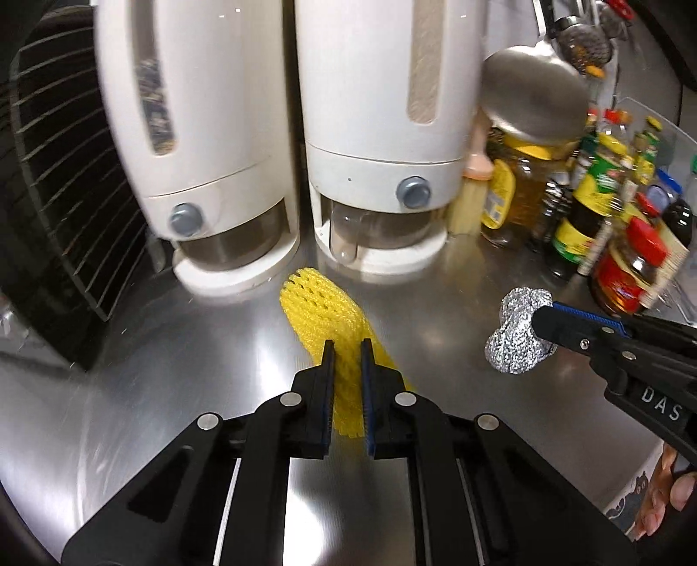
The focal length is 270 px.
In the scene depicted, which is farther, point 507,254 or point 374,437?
point 507,254

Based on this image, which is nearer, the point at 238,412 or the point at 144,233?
the point at 238,412

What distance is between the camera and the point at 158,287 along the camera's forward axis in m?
0.247

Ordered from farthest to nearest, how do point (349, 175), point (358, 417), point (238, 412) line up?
point (349, 175) → point (238, 412) → point (358, 417)

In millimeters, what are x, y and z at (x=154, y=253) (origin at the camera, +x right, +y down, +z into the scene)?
(-198, -28, 221)

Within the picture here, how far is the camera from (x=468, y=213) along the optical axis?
0.929 ft

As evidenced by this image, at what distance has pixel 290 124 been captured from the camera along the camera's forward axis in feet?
0.655

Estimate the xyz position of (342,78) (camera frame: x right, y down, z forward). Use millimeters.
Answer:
(-4, -133, 140)

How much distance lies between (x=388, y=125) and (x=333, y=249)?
0.459 feet

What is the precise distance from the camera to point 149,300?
23.3cm

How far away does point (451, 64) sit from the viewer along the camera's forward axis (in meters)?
0.121

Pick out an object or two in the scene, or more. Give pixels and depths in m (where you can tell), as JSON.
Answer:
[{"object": "foil ball", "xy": [516, 333], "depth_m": 0.128}, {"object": "steel counter", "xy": [174, 370], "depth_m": 0.181}, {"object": "black wire rack", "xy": [56, 196]}, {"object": "yellow foam net sleeve", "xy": [324, 311]}]

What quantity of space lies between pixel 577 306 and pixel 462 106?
24.8 cm

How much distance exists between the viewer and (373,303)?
0.774 feet

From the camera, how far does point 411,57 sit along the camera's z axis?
0.117m

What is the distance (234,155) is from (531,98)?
0.256 metres

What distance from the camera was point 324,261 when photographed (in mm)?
273

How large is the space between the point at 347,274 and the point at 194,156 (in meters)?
0.173
